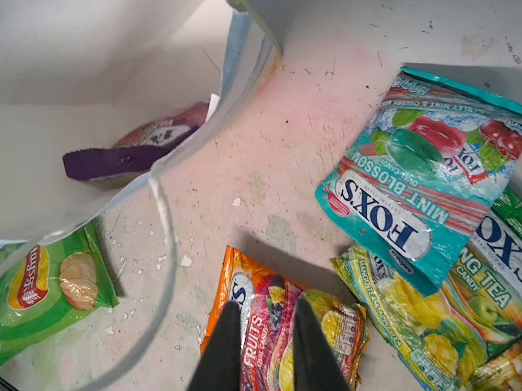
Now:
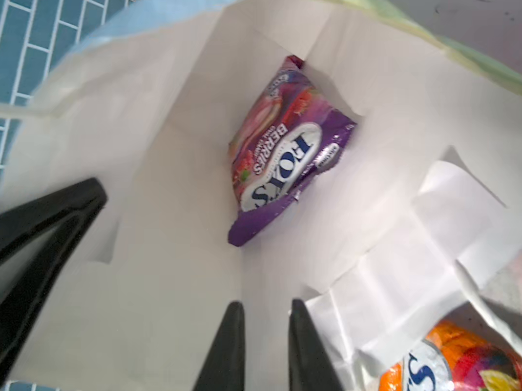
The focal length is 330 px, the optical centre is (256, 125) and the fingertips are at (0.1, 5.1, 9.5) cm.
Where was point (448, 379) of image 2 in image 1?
[252, 293]
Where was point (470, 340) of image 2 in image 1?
[266, 271]
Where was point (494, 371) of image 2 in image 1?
[275, 286]
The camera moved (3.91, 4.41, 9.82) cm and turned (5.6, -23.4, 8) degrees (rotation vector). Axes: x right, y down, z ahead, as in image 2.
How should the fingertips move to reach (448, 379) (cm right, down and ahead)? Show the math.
In image 1: (252, 293)
Lens distortion: small, but non-square pixels can throw off triangulation
Depth by eye ≈ 17.3 cm
Right of the camera ≈ 10.1 cm
Down from the camera ≈ 12.5 cm
Offset = (right, down, depth) − fingertips = (10.1, 12.5, 17.3) − (0.1, 5.1, 9.5) = (10.0, 7.4, 7.8) cm
Between the fingers? no
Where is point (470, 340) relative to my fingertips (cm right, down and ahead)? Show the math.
In image 1: (266, 271)
Lens distortion: small, but non-square pixels can throw off triangulation
Depth by eye ≈ 18.1 cm
Right of the camera ≈ 11.7 cm
Down from the camera ≈ 11.0 cm
Offset = (right, down, depth) − fingertips = (11.7, 11.0, 18.1) − (0.1, 5.1, 9.5) = (11.6, 5.9, 8.6) cm
Between the fingers? no
